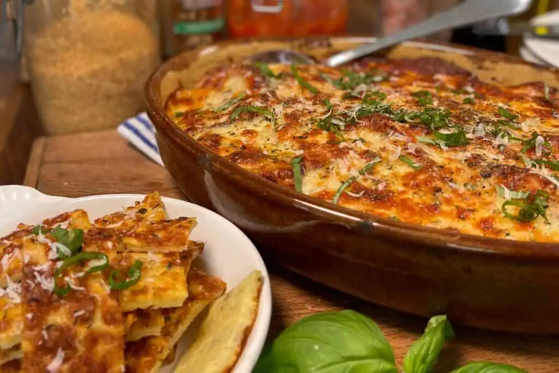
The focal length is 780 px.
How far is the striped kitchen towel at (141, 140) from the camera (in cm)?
61.6
